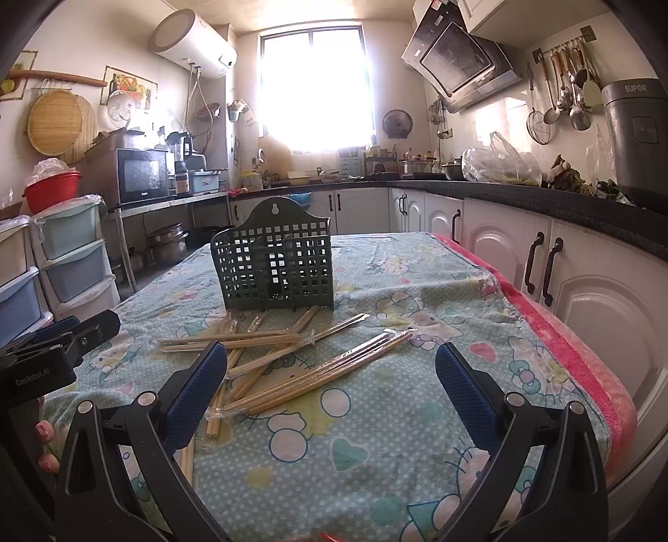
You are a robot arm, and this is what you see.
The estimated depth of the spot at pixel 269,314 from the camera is 14.3 in.
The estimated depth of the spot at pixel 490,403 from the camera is 2.4 in.
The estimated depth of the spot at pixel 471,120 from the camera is 52.4 in.
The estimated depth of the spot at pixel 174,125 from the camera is 59.1 in.
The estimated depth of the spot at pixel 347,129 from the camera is 88.0 in.
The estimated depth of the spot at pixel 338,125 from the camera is 87.8 in.
